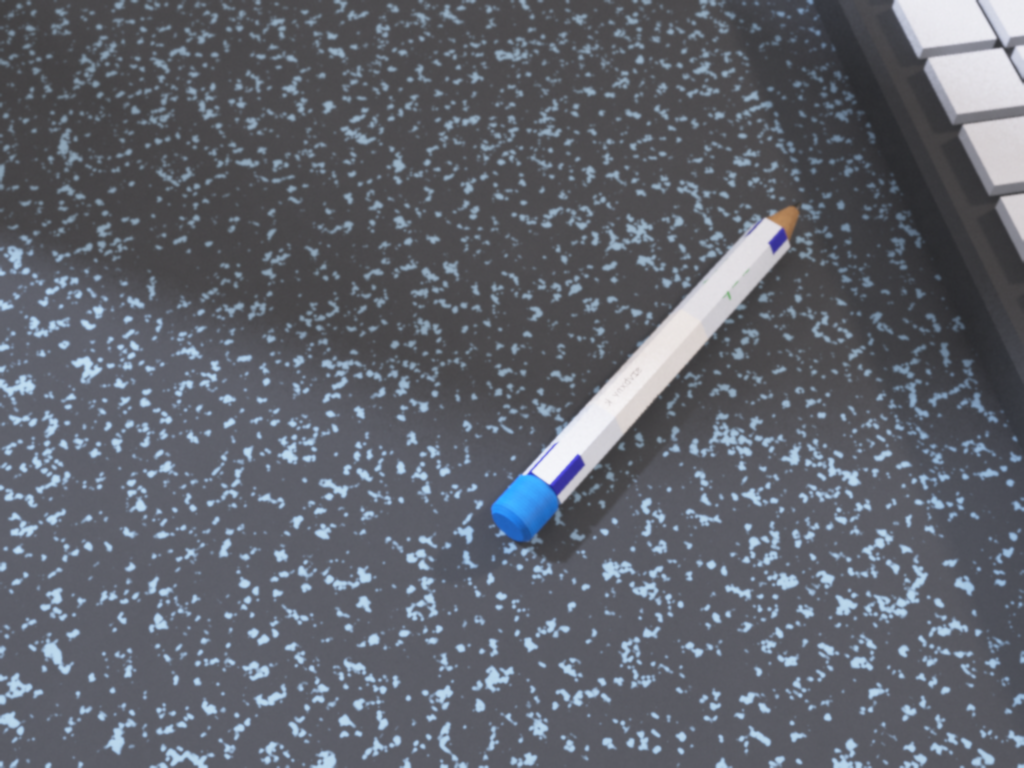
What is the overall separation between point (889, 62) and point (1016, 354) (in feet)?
0.240

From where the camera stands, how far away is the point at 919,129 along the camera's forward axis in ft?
0.836

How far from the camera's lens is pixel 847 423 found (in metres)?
0.234

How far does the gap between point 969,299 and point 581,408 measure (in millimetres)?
76

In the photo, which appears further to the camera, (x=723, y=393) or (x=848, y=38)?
(x=848, y=38)

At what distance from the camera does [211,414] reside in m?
0.234

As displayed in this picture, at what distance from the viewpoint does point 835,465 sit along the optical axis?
0.229m

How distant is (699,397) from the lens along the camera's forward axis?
0.777 ft

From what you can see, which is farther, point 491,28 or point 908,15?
point 491,28

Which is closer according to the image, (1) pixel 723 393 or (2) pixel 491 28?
(1) pixel 723 393

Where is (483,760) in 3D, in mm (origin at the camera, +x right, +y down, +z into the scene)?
(-4, 59, 200)

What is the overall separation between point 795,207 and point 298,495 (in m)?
0.112

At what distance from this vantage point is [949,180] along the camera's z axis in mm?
248

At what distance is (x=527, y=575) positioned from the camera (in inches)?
8.54

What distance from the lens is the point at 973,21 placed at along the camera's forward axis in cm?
26.8

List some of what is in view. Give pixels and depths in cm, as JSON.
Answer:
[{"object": "pencil", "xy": [641, 379], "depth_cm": 22.9}]

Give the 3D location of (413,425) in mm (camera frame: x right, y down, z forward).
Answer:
(-18, 8, 233)

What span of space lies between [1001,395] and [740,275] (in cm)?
5.2
